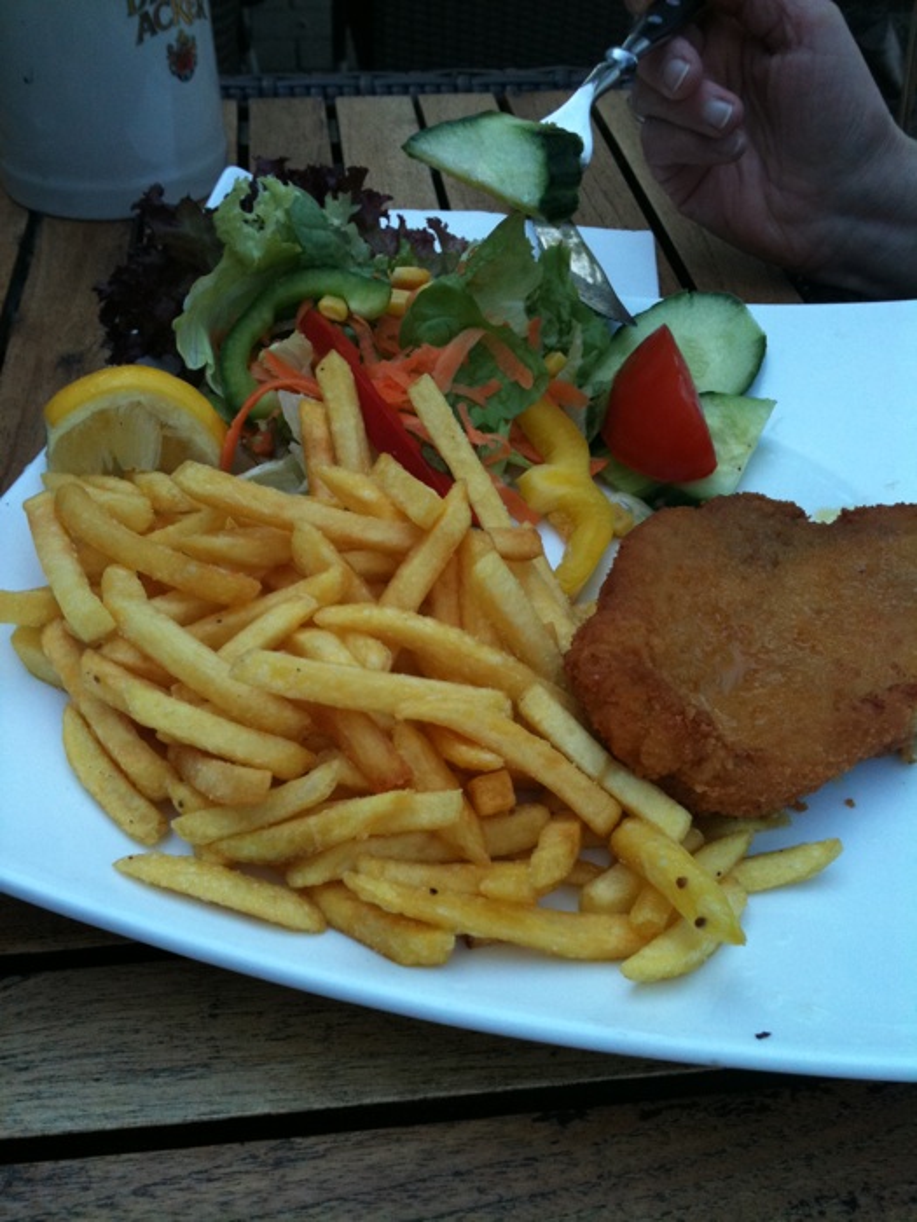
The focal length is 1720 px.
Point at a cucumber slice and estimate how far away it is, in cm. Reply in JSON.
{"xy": [507, 161], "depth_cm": 54.4}
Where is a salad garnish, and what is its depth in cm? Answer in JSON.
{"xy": [386, 334], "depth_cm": 51.5}
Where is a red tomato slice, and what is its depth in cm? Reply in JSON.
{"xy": [659, 414], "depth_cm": 49.9}
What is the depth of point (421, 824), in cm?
37.0
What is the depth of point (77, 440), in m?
0.45
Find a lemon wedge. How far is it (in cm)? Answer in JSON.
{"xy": [130, 423], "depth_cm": 45.7}
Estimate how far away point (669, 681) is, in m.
0.40
